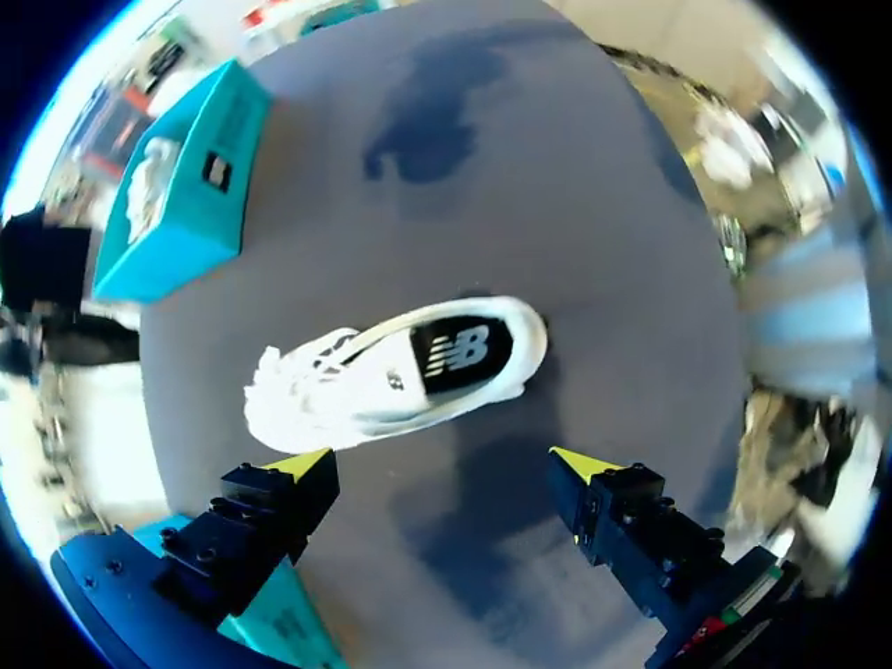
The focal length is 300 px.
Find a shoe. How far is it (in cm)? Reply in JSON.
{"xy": [435, 363], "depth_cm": 24.0}
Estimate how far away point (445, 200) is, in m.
0.290
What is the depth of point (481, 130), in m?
0.292
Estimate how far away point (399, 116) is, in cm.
30.6
